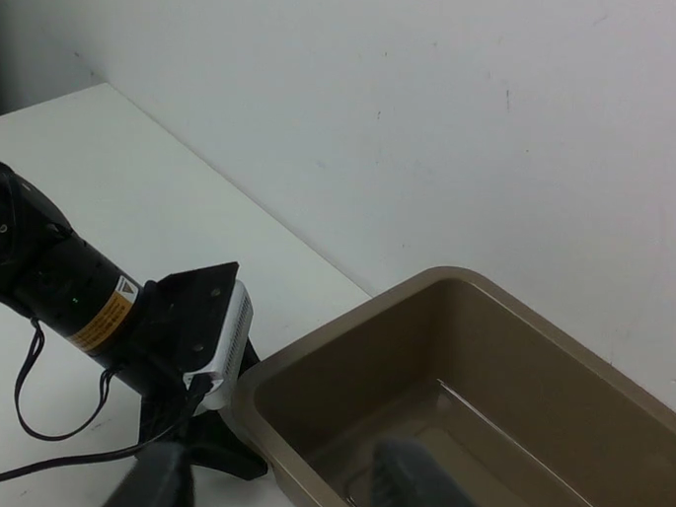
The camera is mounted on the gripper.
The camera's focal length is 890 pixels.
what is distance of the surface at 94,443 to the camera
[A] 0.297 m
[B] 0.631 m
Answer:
[B]
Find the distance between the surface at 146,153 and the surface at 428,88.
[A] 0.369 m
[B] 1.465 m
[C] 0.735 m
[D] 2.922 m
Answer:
[A]
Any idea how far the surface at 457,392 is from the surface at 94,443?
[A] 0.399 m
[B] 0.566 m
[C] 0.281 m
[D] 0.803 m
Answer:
[C]
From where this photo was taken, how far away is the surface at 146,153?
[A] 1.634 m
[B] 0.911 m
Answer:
[B]
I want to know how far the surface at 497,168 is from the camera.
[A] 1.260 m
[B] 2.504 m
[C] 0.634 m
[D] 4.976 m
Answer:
[C]
